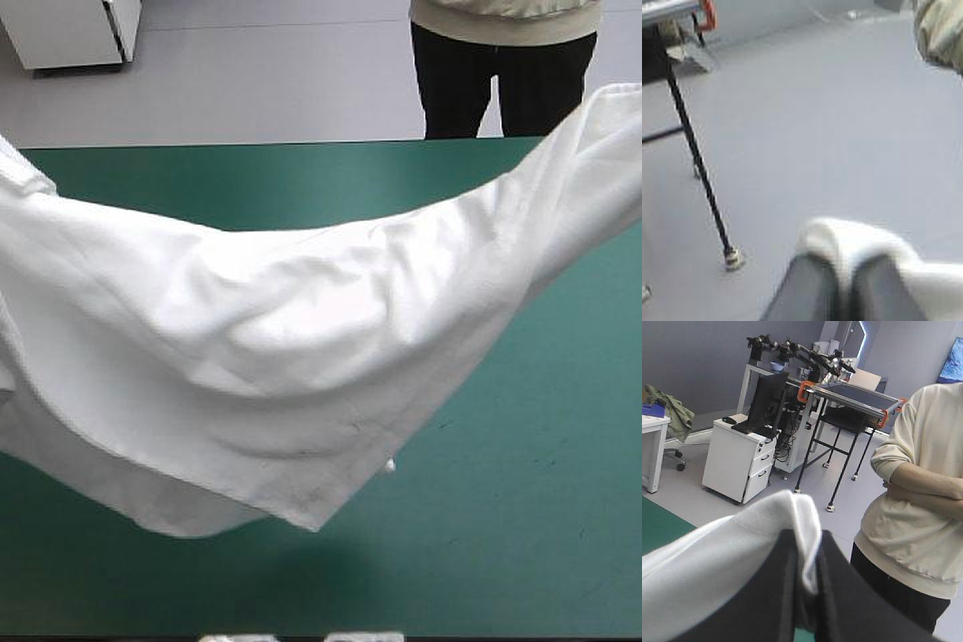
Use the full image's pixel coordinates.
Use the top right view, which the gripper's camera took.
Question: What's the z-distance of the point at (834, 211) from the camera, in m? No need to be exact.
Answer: roughly 3.29 metres

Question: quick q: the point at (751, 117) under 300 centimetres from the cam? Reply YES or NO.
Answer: NO

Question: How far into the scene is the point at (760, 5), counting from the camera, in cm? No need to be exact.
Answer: roughly 556 centimetres

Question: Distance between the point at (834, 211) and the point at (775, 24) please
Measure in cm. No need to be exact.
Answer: roughly 262 centimetres

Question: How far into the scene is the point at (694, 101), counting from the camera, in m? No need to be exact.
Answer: roughly 5.04 metres

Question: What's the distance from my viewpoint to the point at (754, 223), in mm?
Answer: roughly 3392 millimetres

